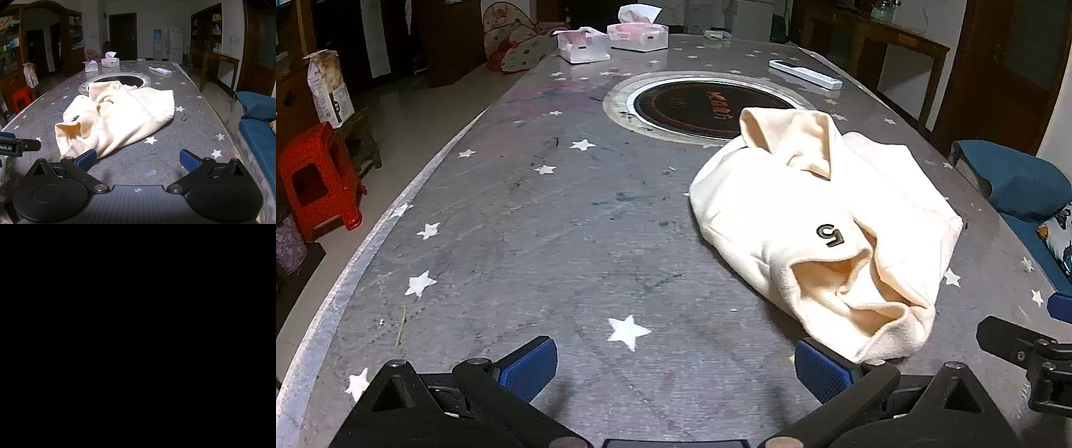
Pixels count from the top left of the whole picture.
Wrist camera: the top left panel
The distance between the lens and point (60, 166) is 7.5 centimeters.
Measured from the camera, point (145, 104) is 33.6 centimeters away.
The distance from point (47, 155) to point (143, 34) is 502.3 centimeters.
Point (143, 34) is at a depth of 401.3 centimeters.
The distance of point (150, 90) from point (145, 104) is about 7.4 centimeters.
